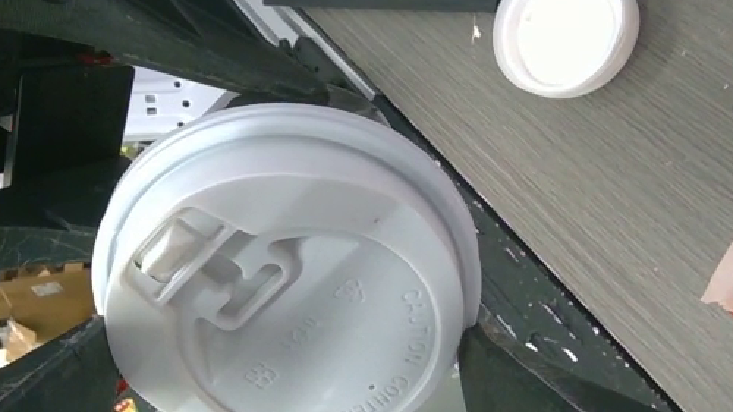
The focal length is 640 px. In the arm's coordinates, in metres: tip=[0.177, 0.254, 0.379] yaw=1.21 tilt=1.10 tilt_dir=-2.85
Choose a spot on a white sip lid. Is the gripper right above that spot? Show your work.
White sip lid: at (289, 269)
Where the gripper would land: (288, 323)
Offset right in the picture ≈ 0.012 m
Offset up in the picture ≈ 0.014 m
Picture right, in the arm's axes = (cos(yaw), sin(yaw)) = (cos(1.21), sin(1.21)) = (0.353, 0.936)
Picture up, in the arm's axes = (-sin(yaw), cos(yaw)) = (-0.936, 0.353)
Move = offset right × picture right + offset up × picture up = 0.012 × (0.353, 0.936) + 0.014 × (-0.936, 0.353) = (-0.009, 0.016) m
New position = tip + move = (0.177, 0.254) + (-0.009, 0.016) = (0.168, 0.270) m
Distance to move = √((-0.009)² + 0.016²) = 0.018 m
Lined up (within 0.02 m)? 0.018 < 0.02, so yes
